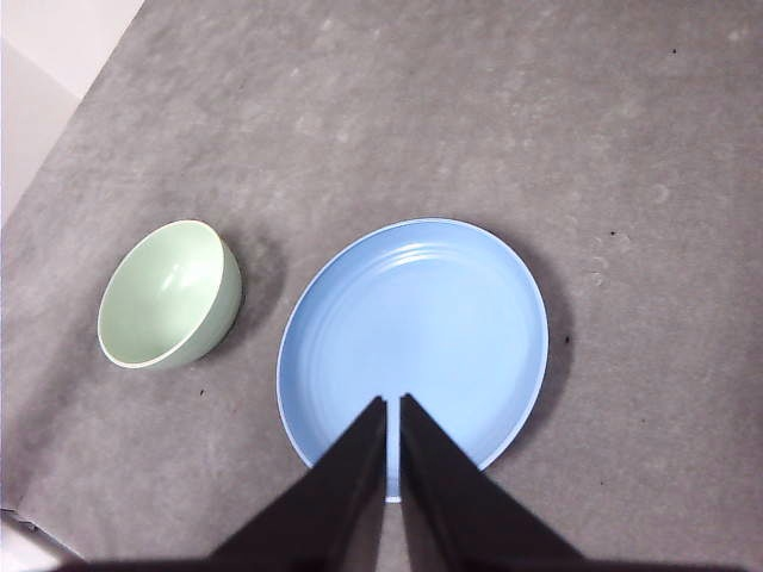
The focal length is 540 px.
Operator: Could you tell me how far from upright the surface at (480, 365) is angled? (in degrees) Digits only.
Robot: 79
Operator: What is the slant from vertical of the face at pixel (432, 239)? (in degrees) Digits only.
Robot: 47
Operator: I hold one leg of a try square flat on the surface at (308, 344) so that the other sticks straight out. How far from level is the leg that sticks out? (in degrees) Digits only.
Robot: 48
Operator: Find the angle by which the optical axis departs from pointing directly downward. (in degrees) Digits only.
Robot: 37
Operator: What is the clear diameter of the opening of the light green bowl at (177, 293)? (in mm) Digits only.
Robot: 132
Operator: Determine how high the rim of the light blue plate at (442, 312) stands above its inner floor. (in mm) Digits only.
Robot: 24
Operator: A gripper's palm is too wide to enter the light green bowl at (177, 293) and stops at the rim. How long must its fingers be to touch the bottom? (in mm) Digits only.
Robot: 50
